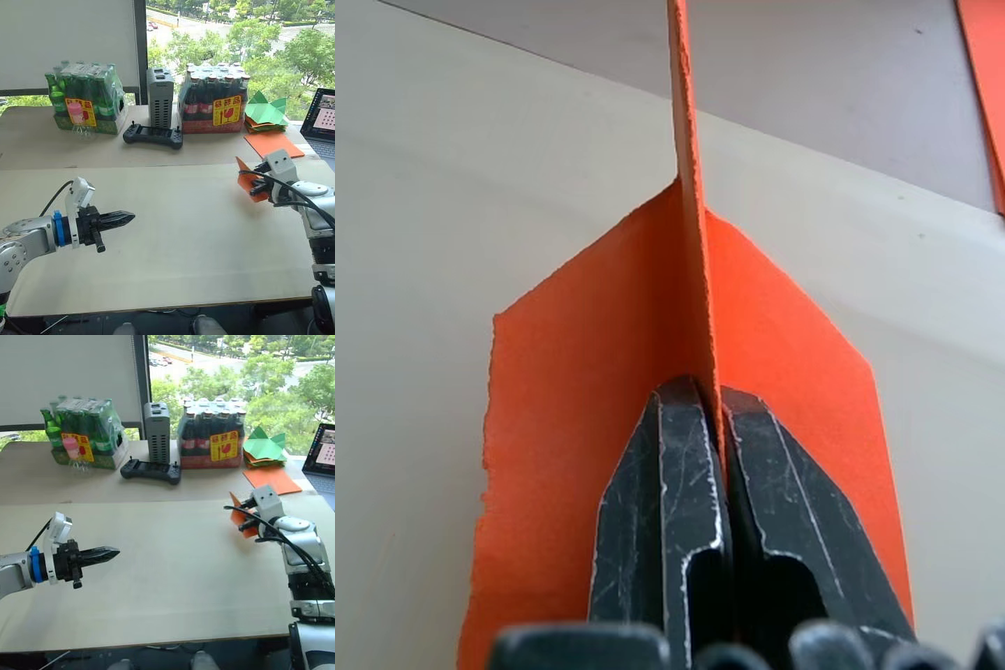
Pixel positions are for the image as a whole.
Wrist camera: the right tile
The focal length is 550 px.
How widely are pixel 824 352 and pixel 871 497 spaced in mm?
37

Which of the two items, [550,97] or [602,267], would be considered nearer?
[602,267]

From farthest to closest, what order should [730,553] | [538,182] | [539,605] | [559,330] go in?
1. [538,182]
2. [559,330]
3. [539,605]
4. [730,553]

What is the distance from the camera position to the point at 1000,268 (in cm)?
18.7

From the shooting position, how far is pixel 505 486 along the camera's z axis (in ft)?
0.352

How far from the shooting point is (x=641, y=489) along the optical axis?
0.067 meters

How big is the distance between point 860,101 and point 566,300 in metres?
0.155

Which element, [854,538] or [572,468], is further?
[572,468]

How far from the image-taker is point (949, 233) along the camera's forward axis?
18.9 cm

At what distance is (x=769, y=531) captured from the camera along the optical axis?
0.062 meters

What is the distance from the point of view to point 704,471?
0.223ft

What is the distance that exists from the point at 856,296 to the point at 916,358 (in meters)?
0.026

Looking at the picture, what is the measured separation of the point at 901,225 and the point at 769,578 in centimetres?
15.8

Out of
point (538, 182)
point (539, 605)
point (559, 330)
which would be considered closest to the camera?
point (539, 605)

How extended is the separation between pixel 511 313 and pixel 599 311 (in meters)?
0.024

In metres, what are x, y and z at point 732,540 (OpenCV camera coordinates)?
(0.007, 0.025, 0.065)

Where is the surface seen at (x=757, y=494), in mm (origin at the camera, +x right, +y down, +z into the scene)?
(10, 19, 66)

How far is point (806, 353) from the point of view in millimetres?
135

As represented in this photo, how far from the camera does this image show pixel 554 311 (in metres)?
0.125

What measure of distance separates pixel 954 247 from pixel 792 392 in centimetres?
10.4

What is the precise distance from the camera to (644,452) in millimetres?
72

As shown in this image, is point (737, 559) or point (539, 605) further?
point (539, 605)

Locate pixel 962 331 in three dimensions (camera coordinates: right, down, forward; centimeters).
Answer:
(9.3, -0.1, 17.4)
